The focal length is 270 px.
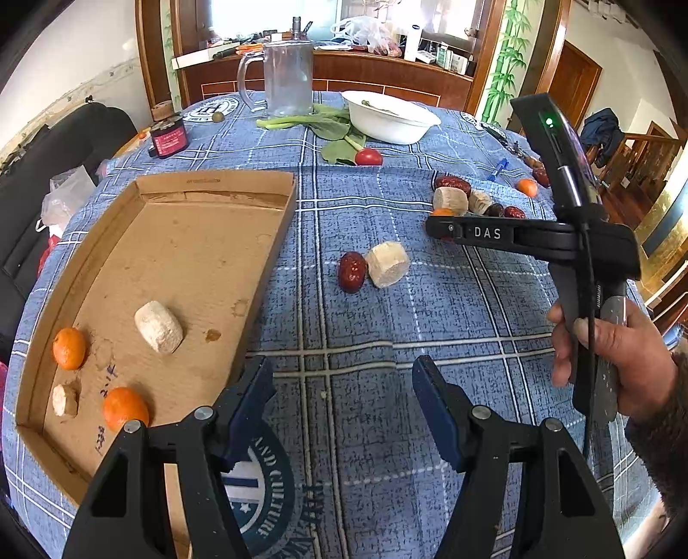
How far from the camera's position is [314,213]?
0.804ft

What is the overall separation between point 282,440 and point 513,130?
1242mm

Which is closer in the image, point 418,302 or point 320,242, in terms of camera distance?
point 418,302

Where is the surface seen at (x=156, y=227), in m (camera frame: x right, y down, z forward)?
(-0.195, -0.065, 0.220)

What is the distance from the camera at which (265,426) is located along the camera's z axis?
140 millimetres

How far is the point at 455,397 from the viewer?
82mm

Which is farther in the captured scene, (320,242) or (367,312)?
(320,242)

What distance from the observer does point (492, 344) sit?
0.595 ft

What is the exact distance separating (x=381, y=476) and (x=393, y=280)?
0.456 feet

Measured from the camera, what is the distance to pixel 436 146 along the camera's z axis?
1.179ft

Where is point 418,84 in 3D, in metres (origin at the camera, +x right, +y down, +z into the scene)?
(0.261, -0.711, 0.688)

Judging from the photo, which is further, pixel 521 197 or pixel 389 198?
pixel 521 197

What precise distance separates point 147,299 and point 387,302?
0.641ft

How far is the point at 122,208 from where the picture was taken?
8.14 inches

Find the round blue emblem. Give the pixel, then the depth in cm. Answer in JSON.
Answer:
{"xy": [262, 486], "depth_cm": 11.8}

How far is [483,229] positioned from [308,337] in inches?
5.18

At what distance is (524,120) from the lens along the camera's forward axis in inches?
4.11

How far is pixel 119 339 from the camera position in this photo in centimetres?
15.1
